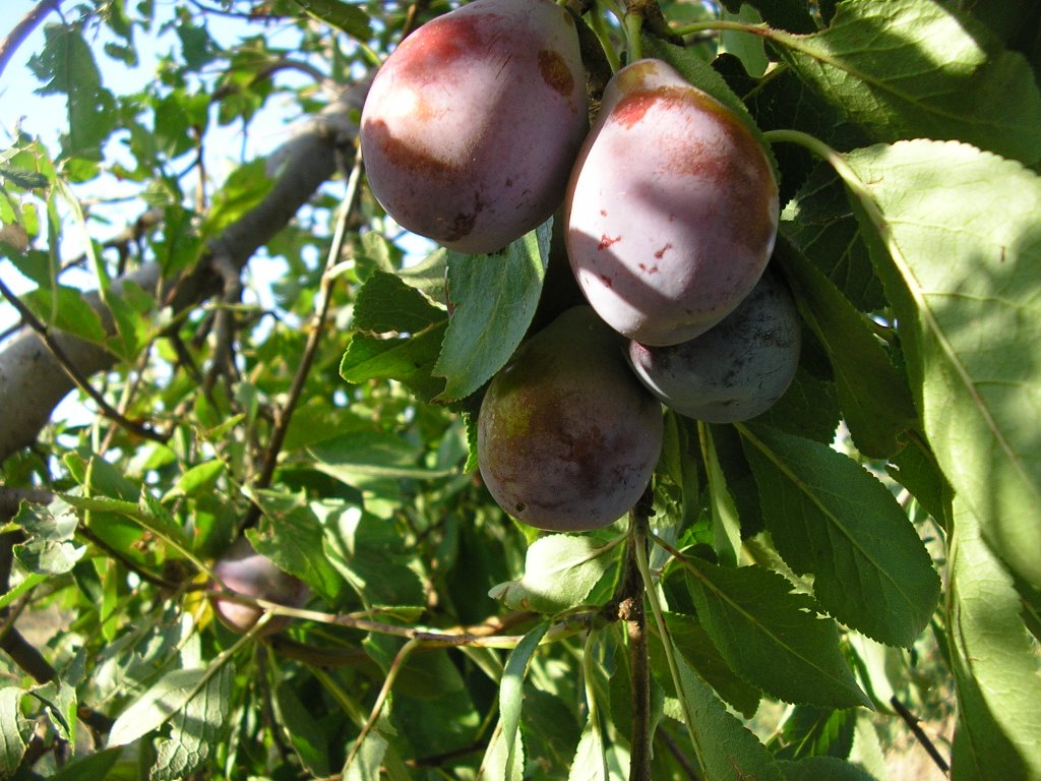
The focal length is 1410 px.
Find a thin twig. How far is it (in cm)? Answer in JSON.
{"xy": [308, 346], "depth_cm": 55.0}
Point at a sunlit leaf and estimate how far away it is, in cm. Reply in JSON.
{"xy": [844, 536], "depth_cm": 32.6}
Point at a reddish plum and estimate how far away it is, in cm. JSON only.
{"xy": [668, 207], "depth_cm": 27.1}
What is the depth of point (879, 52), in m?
0.288
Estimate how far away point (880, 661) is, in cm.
44.7
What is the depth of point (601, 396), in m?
0.312
